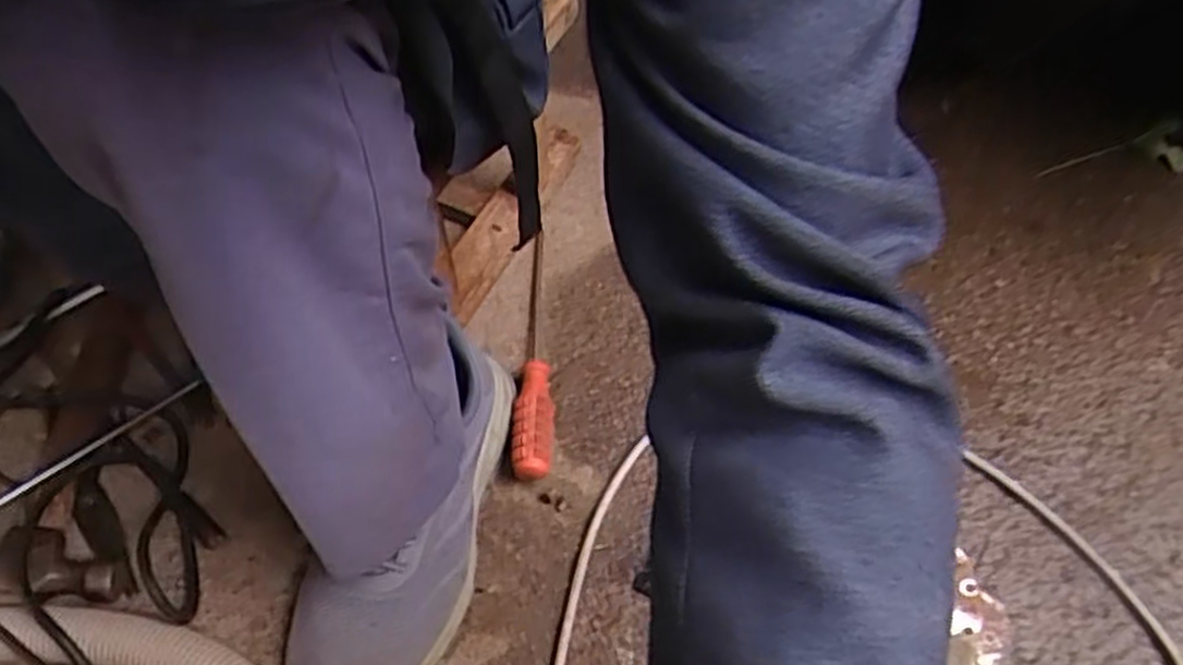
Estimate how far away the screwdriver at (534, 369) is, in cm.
69.2
